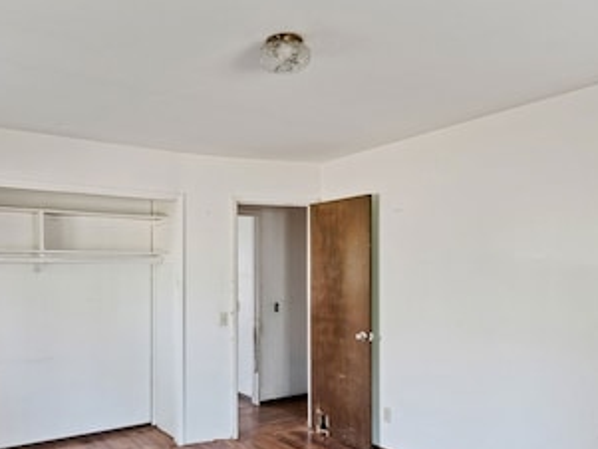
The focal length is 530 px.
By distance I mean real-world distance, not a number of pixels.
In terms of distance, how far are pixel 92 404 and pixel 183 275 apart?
1387 millimetres

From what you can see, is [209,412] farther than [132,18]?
Yes

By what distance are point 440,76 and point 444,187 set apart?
1.20m

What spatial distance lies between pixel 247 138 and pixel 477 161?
1.60 m

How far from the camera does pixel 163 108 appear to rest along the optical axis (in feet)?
10.4

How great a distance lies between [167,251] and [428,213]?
2179 millimetres

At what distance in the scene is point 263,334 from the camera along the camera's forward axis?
5.79 m

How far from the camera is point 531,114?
337cm

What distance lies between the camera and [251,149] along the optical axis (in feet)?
14.2

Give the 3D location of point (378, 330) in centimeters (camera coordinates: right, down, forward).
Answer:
(61, 87, 428)

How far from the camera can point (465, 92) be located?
3092 mm

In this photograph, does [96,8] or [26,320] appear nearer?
[96,8]

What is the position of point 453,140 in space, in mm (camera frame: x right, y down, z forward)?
(1034, -564, 3808)

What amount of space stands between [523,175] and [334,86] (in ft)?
4.43

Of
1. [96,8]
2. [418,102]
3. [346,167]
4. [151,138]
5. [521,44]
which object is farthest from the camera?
[346,167]

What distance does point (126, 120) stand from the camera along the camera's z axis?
3.40 m

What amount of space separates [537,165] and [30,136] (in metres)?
3.35

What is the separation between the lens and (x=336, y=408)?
4465mm

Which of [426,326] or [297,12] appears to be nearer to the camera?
[297,12]

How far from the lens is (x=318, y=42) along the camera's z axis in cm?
234

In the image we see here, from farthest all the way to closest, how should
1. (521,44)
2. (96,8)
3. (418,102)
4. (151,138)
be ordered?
(151,138)
(418,102)
(521,44)
(96,8)

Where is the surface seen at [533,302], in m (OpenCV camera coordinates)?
(1.38, 0.49, 3.30)

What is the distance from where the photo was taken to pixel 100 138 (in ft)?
12.5
